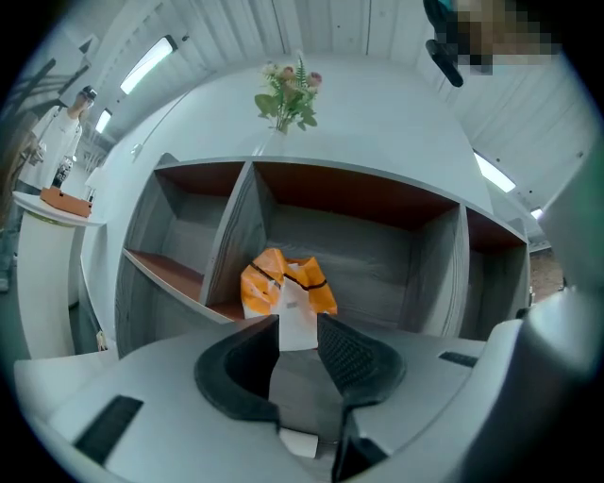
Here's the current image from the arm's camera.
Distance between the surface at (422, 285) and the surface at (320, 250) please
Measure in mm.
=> 197 mm
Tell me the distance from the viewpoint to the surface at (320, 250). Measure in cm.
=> 28.2 cm
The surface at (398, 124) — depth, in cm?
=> 33.7 cm
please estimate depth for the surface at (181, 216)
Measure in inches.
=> 13.3 in
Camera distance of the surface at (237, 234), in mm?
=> 193 mm
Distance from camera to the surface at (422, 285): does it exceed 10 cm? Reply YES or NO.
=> YES
